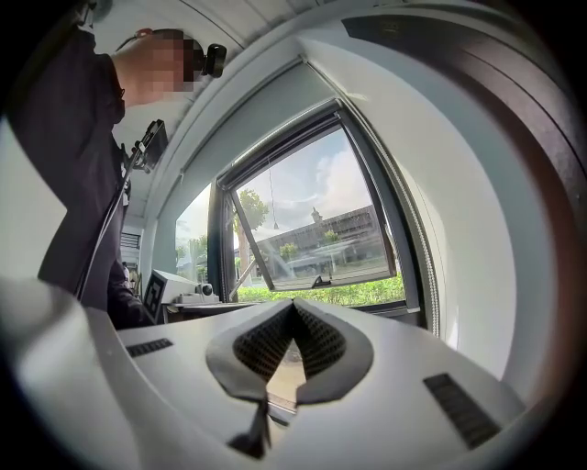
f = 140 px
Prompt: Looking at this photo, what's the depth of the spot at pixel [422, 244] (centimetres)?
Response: 25.8 centimetres

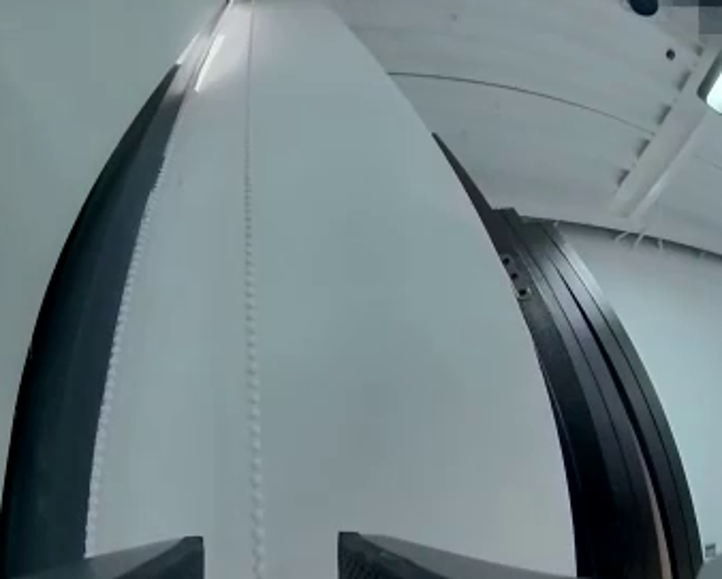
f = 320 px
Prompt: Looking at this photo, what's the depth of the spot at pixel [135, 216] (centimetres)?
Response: 20.6 centimetres

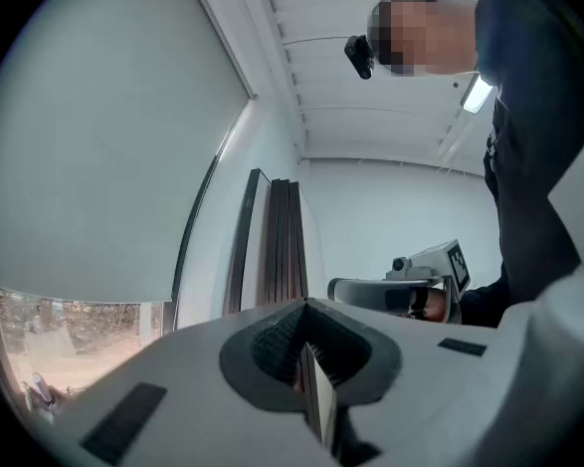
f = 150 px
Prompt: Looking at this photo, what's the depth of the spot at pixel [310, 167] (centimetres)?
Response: 199.0 centimetres

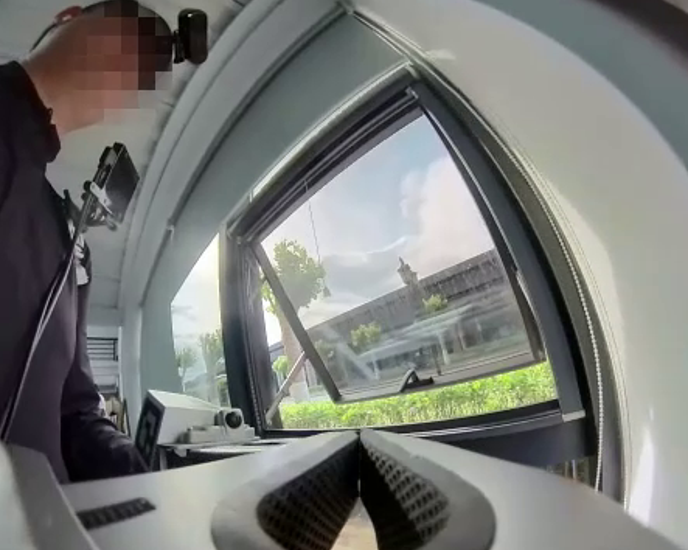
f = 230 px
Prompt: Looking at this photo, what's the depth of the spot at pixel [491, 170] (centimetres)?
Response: 35.6 centimetres

